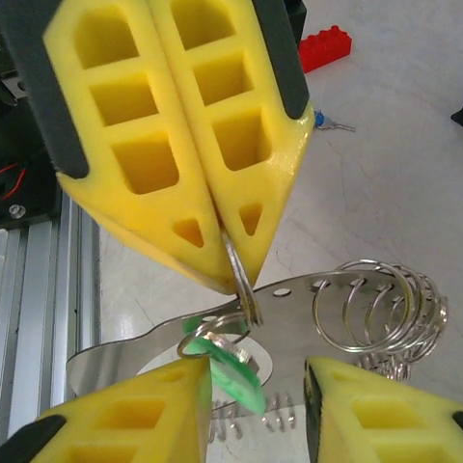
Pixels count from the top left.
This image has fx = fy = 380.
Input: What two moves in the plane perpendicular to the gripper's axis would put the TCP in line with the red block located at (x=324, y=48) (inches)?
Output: The alignment correction needed for the red block located at (x=324, y=48) in the gripper frame is 3.1 inches right and 2.8 inches up.
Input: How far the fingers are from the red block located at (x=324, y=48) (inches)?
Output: The distance separating the red block located at (x=324, y=48) from the fingertips is 16.4 inches.
